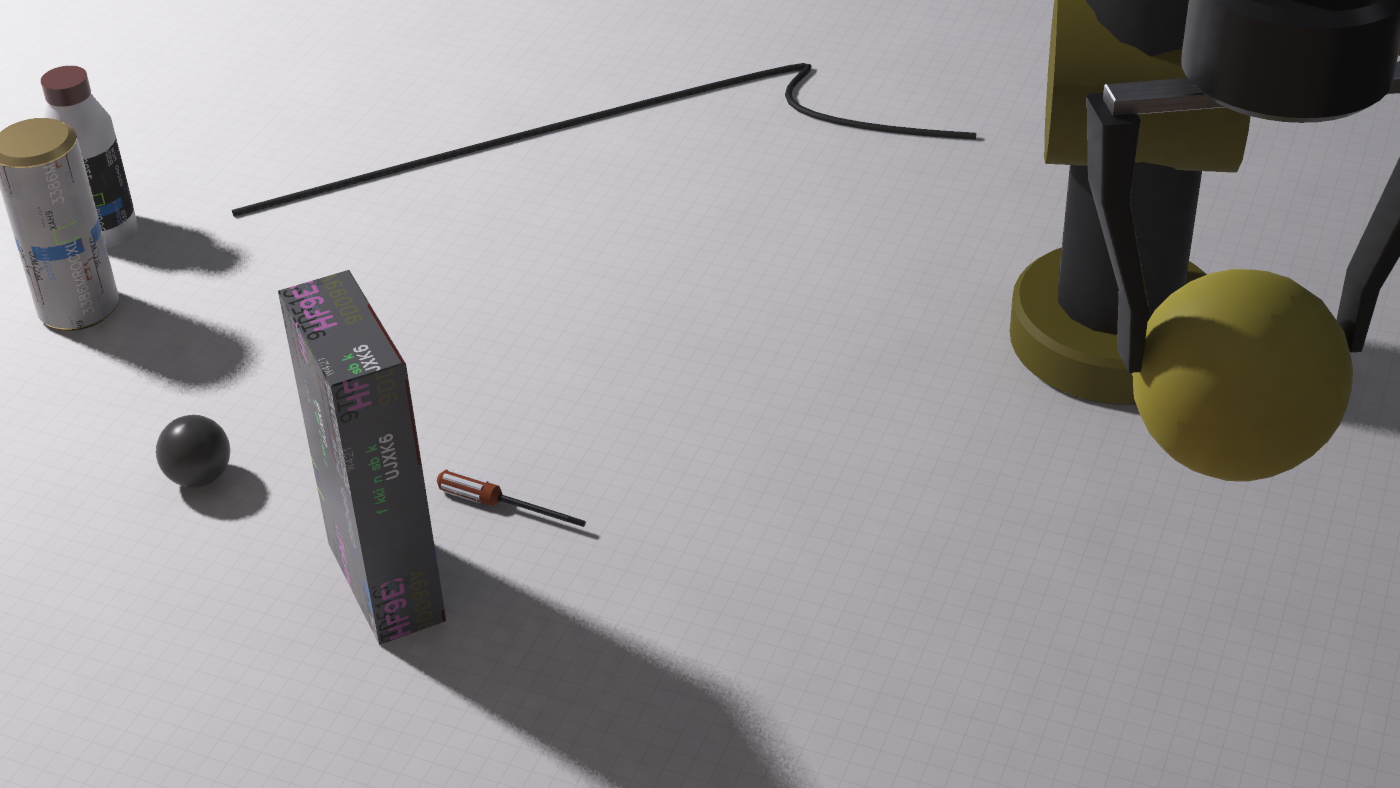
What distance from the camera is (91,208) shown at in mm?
1318

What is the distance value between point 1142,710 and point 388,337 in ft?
1.417

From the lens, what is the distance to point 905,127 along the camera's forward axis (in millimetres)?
1501

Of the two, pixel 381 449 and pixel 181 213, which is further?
pixel 181 213

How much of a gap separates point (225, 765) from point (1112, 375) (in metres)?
0.560

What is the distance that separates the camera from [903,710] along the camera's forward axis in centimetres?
108.4

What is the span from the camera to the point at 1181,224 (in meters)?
1.220

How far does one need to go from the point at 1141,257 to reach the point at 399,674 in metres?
0.492

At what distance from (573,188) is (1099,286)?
0.402 metres

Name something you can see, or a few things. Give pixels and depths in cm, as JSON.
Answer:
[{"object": "can", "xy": [56, 224], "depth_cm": 129.9}, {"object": "box", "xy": [364, 453], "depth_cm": 104.7}]

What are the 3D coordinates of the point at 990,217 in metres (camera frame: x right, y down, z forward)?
(0.198, -0.120, 1.421)

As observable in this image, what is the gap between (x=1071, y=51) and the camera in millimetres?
1148

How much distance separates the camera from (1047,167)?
4.807 feet

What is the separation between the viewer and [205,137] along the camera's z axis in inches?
60.21

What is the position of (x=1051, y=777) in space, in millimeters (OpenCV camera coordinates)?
(177, 193, 1047)

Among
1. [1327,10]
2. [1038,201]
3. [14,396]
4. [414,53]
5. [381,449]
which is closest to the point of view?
[1327,10]

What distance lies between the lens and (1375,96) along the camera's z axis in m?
0.644

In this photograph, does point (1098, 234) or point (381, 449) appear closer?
point (381, 449)
